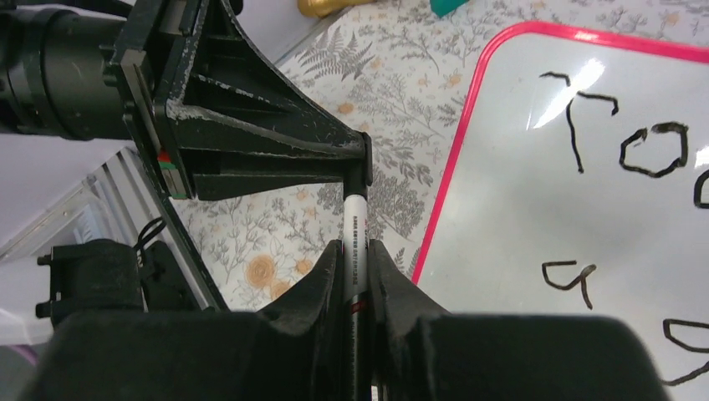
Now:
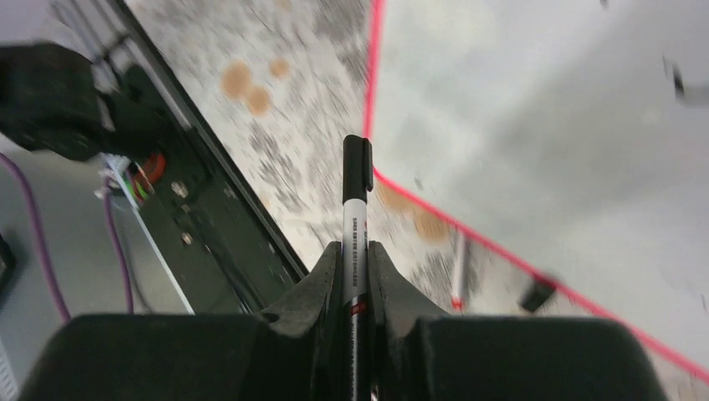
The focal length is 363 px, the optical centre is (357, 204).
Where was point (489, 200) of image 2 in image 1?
out of view
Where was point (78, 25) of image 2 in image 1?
[109, 198]
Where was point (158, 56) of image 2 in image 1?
[186, 237]
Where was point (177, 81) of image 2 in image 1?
[202, 263]
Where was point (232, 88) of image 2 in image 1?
[257, 277]
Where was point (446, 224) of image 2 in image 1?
out of view
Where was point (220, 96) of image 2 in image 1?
[243, 283]
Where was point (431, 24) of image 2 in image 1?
[461, 286]
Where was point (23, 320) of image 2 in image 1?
out of view
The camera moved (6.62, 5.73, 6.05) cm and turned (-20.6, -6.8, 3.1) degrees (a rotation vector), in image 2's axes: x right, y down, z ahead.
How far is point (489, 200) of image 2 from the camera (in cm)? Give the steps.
Match in image 1: out of view, so can't triangulate
Estimated depth: about 23.7 cm
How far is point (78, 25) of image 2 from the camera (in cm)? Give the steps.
Match in image 1: (109, 198)
Lens distortion: small
Corrected for the turn = (109, 198) rotated by (20.6, 6.8, -3.1) degrees = (151, 79)
Shift in x = 151 - 78 = 73 px
Pixels from centre = 151 - 357 = -206 px
Depth = (focal length * move right - pixels from centre * move ahead) / shift = (363 * 6.62 - (-206) * 6.05) / 73 = (2403.06 - (-1246.3)) / 73 = 3649.36 / 73 = 50.0 cm
